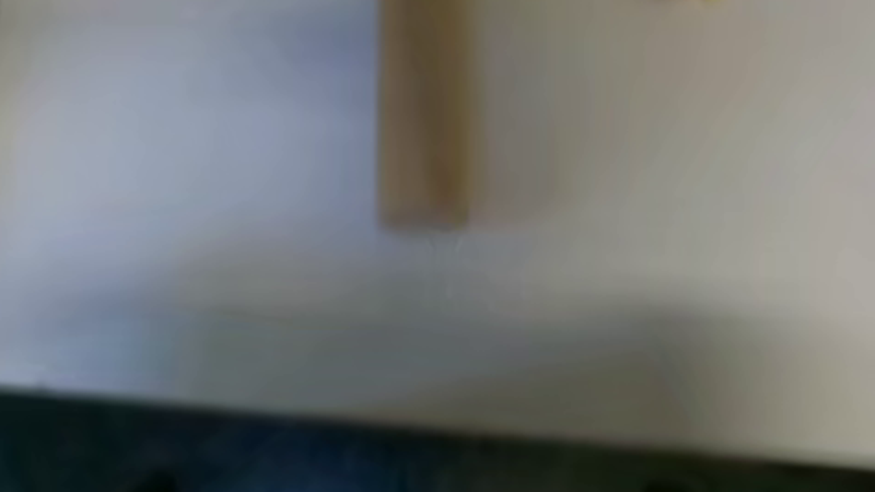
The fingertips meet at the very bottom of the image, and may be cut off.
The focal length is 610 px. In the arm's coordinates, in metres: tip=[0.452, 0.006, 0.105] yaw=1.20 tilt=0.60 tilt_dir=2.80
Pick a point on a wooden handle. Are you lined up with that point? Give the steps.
Wooden handle: pixel (424, 83)
Spot straight below the gripper: (415, 421)
Gap right in the image: about 0.002 m
Gap up in the image: about 0.067 m
Image right, in the arm's axes = (cos(yaw), sin(yaw)) = (cos(1.20), sin(1.20)) = (0.362, 0.932)
Image up, in the arm's axes = (-sin(yaw), cos(yaw)) = (-0.932, 0.362)
Move = gap right * image right + gap up * image up = 0.002 * (0.362, 0.932) + 0.067 * (-0.932, 0.362) = (-0.062, 0.026) m
New position = tip + move = (0.452, 0.006) + (-0.062, 0.026) = (0.390, 0.032) m
Length of the move = sqrt((-0.062)^2 + 0.026^2) = 0.067 m
Lined up (within 0.02 m)? 0.067 >= 0.02, so no
